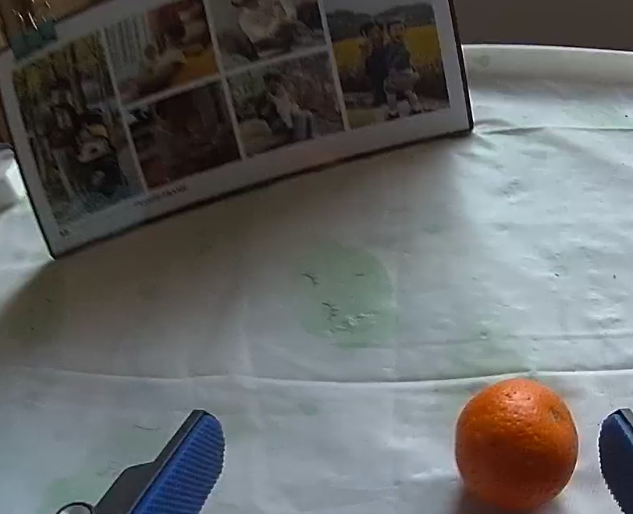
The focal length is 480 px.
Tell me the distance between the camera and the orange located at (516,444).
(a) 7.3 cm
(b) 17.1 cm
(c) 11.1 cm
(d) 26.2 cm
c
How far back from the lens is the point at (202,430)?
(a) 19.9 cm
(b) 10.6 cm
b
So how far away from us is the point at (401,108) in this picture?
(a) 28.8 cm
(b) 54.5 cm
a
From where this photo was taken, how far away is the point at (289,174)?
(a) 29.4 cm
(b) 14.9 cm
a
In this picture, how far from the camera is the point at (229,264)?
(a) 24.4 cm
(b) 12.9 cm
a
